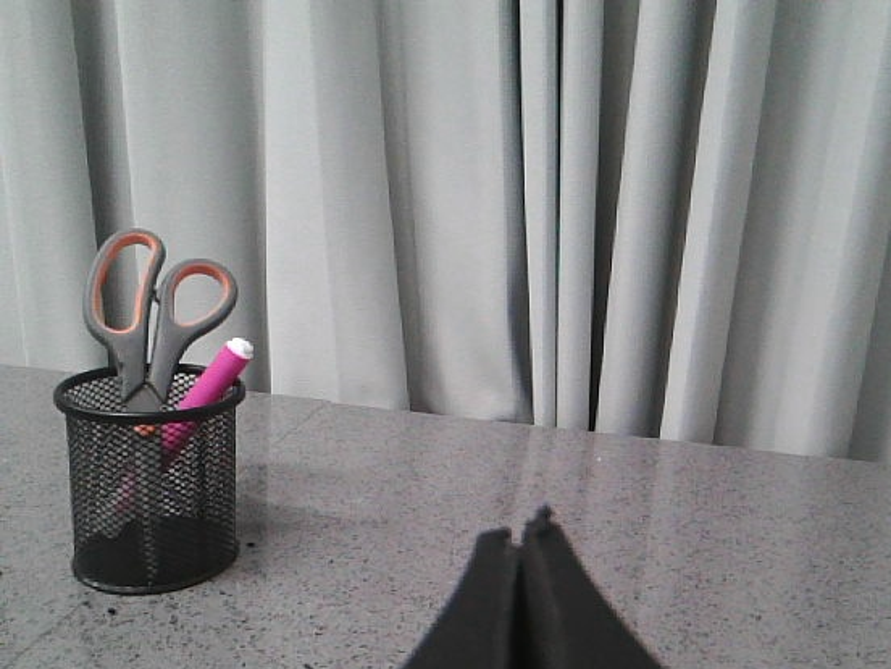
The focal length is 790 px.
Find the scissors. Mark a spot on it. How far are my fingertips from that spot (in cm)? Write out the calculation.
Where the fingertips would meet: pixel (527, 585), depth ≈ 11.7 cm
Scissors: pixel (146, 380), depth ≈ 44.3 cm
Forward = object depth - fingertip depth = 44.3 - 11.7 = 32.6 cm
Right of the fingertips ≈ -21.0 cm
Down from the fingertips ≈ -2.7 cm
Straight-line distance = √(forward² + right² + down²) = √(32.6² + (-21.0)² + (-2.7)²) = 38.9 cm
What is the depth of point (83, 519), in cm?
39.0
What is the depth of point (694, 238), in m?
0.658
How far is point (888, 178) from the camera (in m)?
0.622
